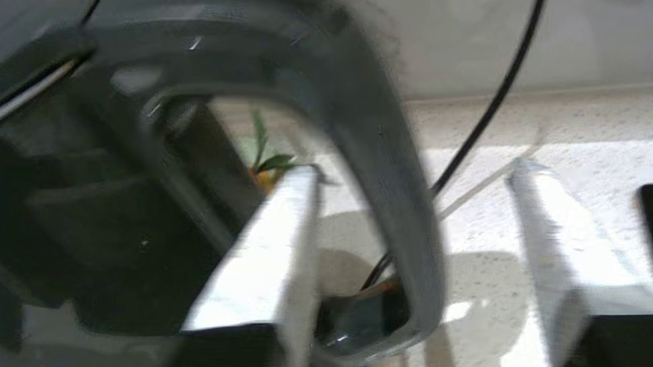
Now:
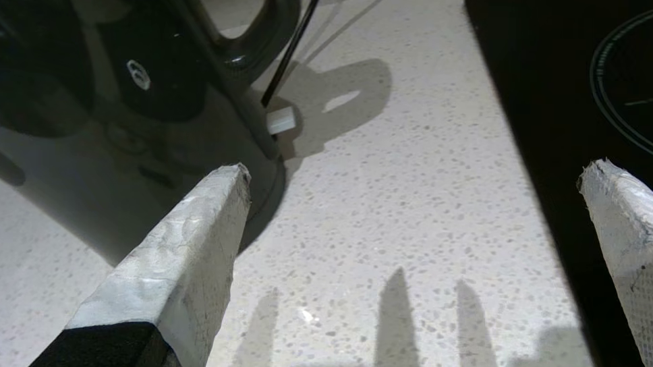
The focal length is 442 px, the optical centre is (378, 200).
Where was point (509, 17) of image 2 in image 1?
out of view
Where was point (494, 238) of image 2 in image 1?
out of view
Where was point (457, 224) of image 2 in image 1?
out of view
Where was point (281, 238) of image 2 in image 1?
out of view
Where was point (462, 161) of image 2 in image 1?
out of view
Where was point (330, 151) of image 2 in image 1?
out of view
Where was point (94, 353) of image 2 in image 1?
on the gripper
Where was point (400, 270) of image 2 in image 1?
out of view
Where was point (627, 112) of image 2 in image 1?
out of view
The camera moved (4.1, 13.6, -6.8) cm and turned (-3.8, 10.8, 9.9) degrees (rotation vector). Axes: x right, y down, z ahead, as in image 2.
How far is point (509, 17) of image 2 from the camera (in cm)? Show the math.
Same point in image 1: out of view, so can't triangulate
Depth by eye ≈ 39.4 cm
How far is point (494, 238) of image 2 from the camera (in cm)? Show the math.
Same point in image 1: out of view, so can't triangulate
Depth by eye ≈ 27.0 cm
